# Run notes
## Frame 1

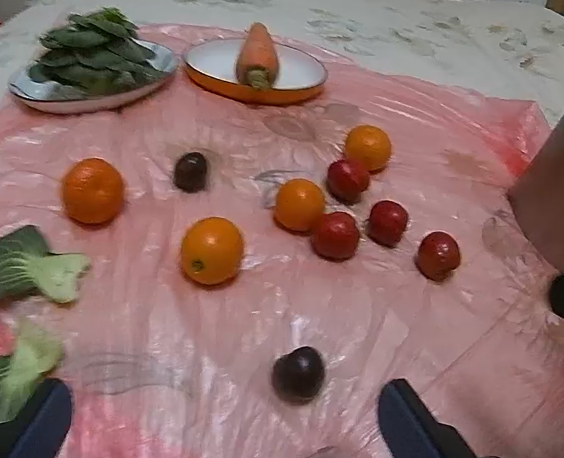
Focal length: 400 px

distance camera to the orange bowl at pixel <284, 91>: 40.6 cm.
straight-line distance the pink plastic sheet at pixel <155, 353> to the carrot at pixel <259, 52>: 33.5 cm.
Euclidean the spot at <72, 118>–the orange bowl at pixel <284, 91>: 21.8 cm.
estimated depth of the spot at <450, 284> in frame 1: 26.9 cm.
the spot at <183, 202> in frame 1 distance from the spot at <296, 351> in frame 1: 13.9 cm.
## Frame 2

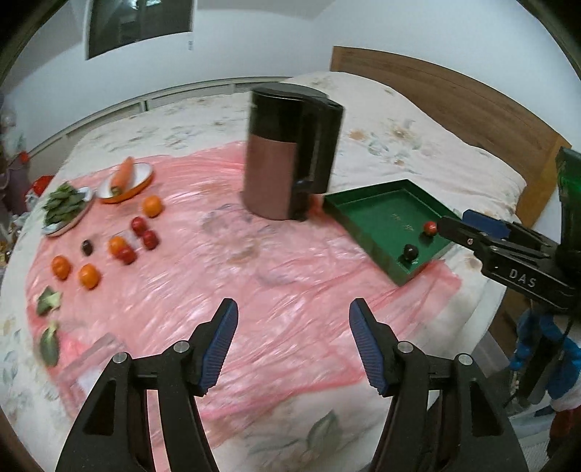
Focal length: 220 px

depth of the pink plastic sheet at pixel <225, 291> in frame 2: 28.4 cm.
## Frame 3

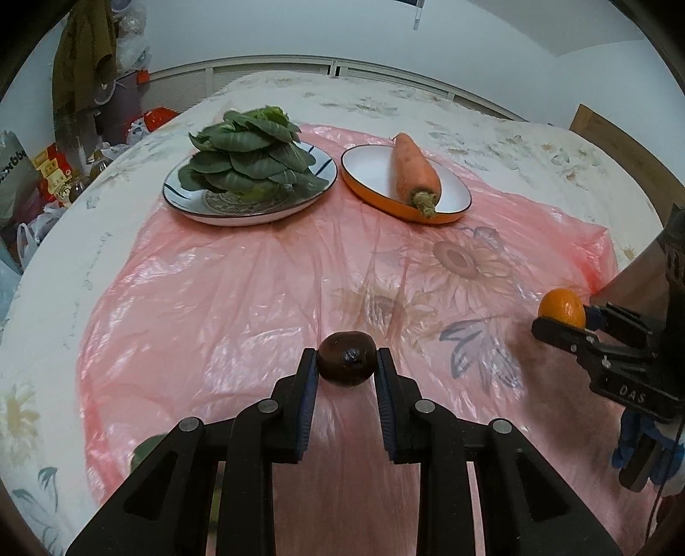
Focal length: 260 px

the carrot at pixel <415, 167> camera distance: 25.2 cm.
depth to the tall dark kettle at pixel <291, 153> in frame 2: 33.4 cm.
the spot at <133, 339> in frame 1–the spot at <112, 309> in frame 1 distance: 2.3 cm.
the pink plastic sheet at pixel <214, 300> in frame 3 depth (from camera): 16.1 cm.
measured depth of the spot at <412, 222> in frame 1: 31.2 cm.
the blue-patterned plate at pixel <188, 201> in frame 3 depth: 21.6 cm.
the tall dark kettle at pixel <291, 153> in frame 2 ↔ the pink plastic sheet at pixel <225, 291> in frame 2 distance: 23.1 cm.
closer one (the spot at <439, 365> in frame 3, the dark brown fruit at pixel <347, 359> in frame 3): The dark brown fruit at pixel <347, 359> in frame 3.
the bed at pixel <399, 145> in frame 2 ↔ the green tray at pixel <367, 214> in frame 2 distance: 49.5 cm.
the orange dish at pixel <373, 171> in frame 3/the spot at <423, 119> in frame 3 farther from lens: The spot at <423, 119> in frame 3.
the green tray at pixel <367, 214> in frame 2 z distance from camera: 44.3 cm.
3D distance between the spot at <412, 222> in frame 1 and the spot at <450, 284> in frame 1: 6.4 cm.
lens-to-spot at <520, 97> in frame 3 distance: 123.8 cm.
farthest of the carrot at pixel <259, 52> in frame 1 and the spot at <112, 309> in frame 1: The carrot at pixel <259, 52> in frame 1.
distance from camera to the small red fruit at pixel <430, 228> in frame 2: 39.7 cm.
